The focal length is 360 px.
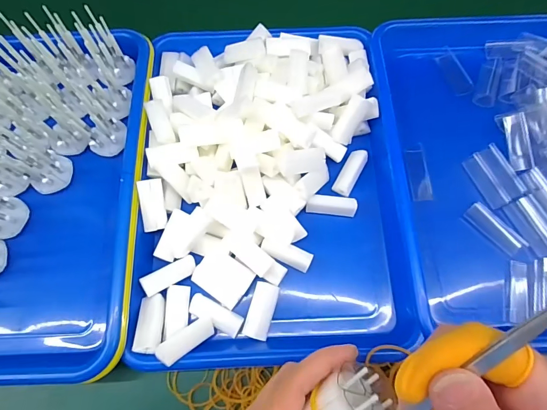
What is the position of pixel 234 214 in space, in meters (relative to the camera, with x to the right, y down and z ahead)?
(-0.033, 0.008, 0.306)

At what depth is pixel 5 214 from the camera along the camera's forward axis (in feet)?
1.03

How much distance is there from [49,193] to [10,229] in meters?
0.04

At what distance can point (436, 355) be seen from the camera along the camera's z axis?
15.6 cm

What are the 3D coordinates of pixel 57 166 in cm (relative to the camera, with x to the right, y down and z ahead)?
(-19.6, -3.5, 32.8)

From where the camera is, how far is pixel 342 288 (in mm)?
325

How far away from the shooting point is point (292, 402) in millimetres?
189

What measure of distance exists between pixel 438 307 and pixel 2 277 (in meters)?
0.38

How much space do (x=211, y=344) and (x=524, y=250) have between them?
0.930ft

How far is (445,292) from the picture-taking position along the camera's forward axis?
313 millimetres

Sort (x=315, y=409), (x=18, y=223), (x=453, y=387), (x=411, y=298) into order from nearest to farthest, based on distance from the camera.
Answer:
(x=453, y=387) → (x=315, y=409) → (x=411, y=298) → (x=18, y=223)

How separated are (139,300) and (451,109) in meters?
0.35

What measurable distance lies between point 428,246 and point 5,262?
0.37 m

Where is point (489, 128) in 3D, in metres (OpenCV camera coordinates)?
(0.218, -0.077, 0.365)

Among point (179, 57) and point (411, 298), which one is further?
point (179, 57)

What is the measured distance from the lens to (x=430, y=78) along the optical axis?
392mm

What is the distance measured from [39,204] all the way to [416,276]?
34.3cm

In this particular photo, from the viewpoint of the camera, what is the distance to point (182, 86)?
37.9 centimetres

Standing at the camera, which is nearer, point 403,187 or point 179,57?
point 403,187

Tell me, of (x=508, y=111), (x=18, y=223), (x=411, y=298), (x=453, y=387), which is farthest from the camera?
(x=508, y=111)

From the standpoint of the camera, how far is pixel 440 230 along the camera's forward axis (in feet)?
1.09

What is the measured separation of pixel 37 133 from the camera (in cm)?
34.7
